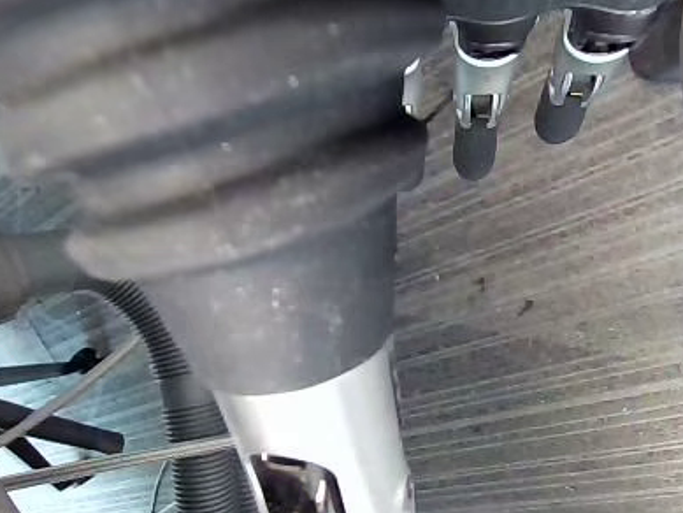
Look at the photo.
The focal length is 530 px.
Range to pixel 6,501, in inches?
Looks like 10.9in.

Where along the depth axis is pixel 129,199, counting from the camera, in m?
Maybe 0.073m.

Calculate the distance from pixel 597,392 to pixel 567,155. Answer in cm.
Around 29.4cm, point to point.

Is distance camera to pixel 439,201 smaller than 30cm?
No

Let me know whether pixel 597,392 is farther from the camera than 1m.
No

